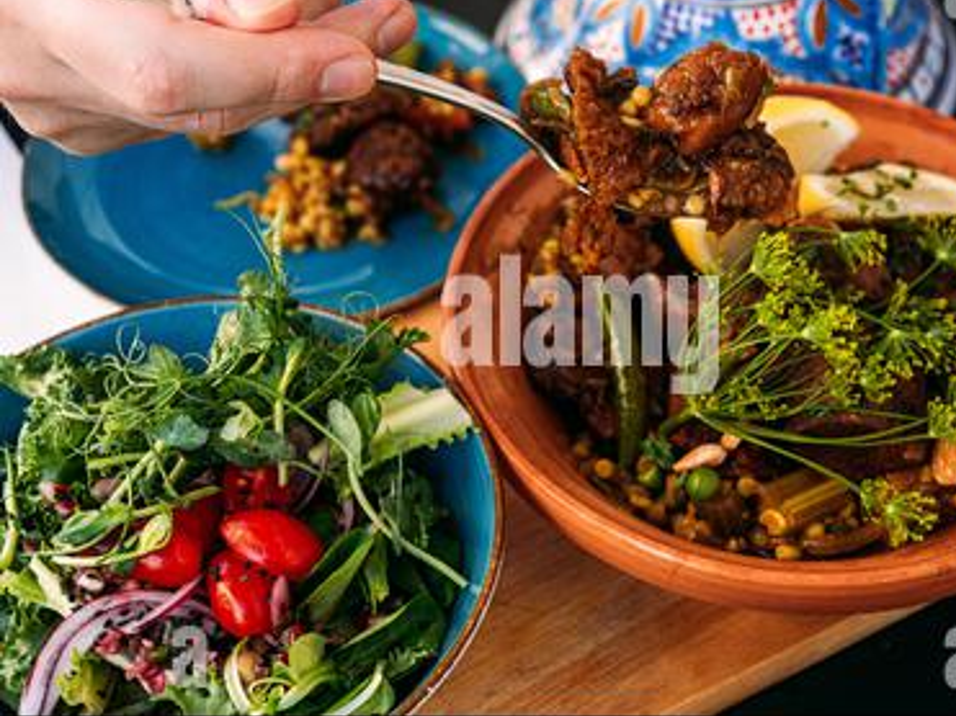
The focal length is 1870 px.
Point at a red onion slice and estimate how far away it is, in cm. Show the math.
Location: (86, 640)
Opposite edges: (19, 709), (161, 591)
Size in pixels = sqrt((161 - 19)^2 + (709 - 591)^2) = 185 px
Physical size ≈ 6.4 cm
Distance from the camera = focal length * physical size / size in pixels = 1870 * 6.4 / 185 = 64.7 cm
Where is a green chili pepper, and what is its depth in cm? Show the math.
Location: (627, 387)
Opposite edges: (606, 294), (635, 462)
Size in pixels = sqrt((635 - 606)^2 + (462 - 294)^2) = 170 px
Physical size ≈ 6.5 cm
Distance from the camera = focal length * physical size / size in pixels = 1870 * 6.5 / 170 = 71.5 cm
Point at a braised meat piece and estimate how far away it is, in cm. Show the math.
Location: (604, 130)
Opposite edges: (586, 52), (617, 199)
Size in pixels = sqrt((617 - 586)^2 + (199 - 52)^2) = 150 px
Physical size ≈ 5.5 cm
Distance from the camera = focal length * physical size / size in pixels = 1870 * 5.5 / 150 = 68.6 cm
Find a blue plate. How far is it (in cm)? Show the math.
Location: (204, 245)
Opposite edges: (39, 235), (524, 148)
Size in pixels = sqrt((524 - 39)^2 + (235 - 148)^2) = 493 px
Physical size ≈ 22.8 cm
Distance from the camera = focal length * physical size / size in pixels = 1870 * 22.8 / 493 = 86.5 cm
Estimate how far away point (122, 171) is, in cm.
88.8
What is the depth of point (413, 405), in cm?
70.3
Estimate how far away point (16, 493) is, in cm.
67.2
